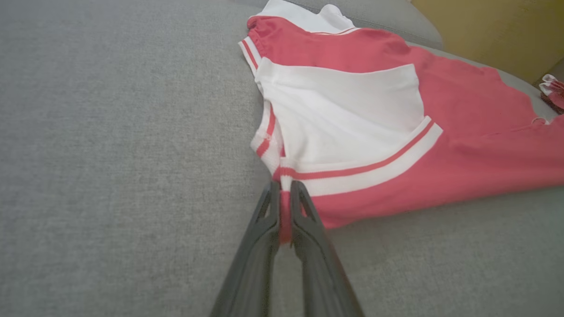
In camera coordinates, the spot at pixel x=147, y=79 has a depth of 17 centimetres.
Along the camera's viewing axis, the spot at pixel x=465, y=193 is 16 centimetres out.
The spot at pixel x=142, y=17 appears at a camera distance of 22 centimetres.
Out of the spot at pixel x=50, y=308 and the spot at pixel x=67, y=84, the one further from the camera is the spot at pixel x=67, y=84.
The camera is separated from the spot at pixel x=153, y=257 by 10 centimetres.
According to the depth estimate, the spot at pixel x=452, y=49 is 68 centimetres from the camera.
